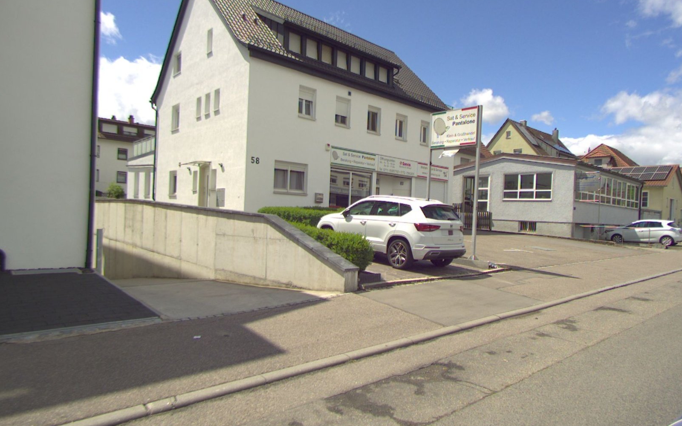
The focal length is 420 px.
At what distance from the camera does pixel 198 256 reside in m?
12.3

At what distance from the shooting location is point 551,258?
1368 cm

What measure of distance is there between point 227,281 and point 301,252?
3.03m

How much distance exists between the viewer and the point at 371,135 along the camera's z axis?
21.3m

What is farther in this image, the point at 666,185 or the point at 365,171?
the point at 666,185

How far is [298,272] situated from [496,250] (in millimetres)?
8459

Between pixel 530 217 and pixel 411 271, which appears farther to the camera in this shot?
pixel 530 217

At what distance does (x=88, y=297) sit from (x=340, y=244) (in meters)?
4.20

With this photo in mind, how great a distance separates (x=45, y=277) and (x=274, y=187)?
10731mm

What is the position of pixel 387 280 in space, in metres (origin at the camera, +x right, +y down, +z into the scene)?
(0.89, 1.25, 8.07)

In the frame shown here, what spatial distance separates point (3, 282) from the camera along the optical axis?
7.21m

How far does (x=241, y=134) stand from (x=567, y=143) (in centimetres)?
5326

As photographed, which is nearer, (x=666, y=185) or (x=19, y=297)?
(x=19, y=297)

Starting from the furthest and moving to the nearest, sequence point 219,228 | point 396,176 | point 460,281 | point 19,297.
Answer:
point 396,176, point 219,228, point 460,281, point 19,297

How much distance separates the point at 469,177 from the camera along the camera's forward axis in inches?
1328

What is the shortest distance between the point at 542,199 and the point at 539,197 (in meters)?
0.28

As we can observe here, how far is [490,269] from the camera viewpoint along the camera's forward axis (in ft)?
33.9

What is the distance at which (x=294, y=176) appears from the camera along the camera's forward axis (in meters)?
18.7

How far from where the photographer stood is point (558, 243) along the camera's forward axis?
18.8 metres

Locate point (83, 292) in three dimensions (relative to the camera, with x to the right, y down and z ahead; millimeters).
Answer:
(-4067, 1214, 6671)

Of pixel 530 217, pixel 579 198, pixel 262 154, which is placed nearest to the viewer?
pixel 262 154

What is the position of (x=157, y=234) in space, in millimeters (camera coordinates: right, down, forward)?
(-6529, 741, 15052)

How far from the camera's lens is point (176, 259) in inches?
536
